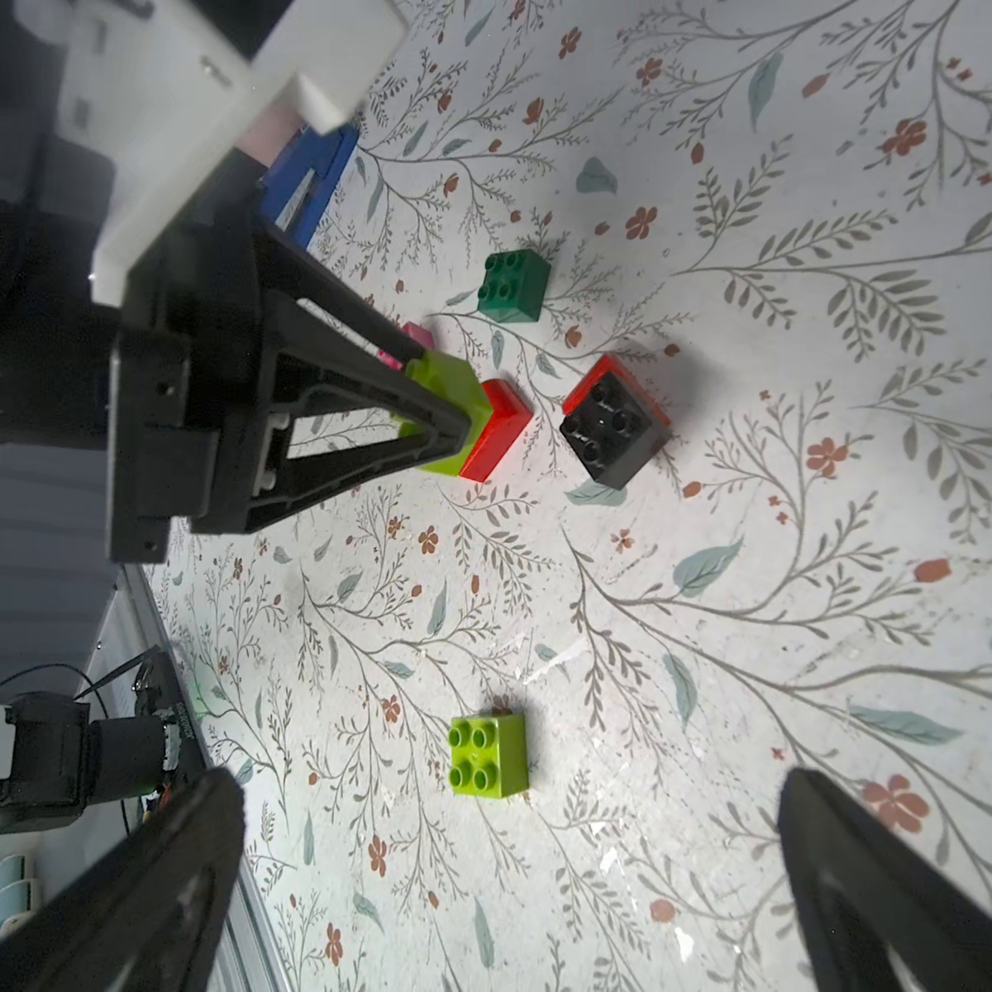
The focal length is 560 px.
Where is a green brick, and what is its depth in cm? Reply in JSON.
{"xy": [488, 770], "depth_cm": 25.2}
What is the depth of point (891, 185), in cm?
20.7
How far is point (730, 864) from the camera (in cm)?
20.1
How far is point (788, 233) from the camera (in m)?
0.230
